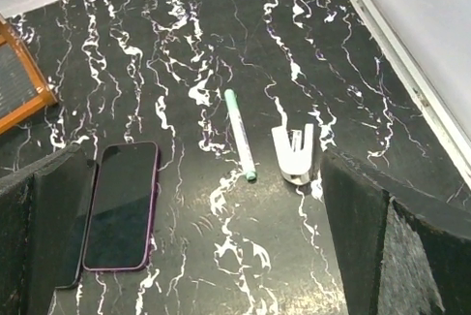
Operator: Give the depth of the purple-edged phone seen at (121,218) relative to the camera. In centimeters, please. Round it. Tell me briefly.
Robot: Somewhere near 45 cm.
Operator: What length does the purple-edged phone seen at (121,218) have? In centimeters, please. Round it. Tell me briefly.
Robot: Best guess, 14 cm.
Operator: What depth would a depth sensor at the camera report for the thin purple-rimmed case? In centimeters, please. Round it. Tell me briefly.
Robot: It's about 46 cm away.
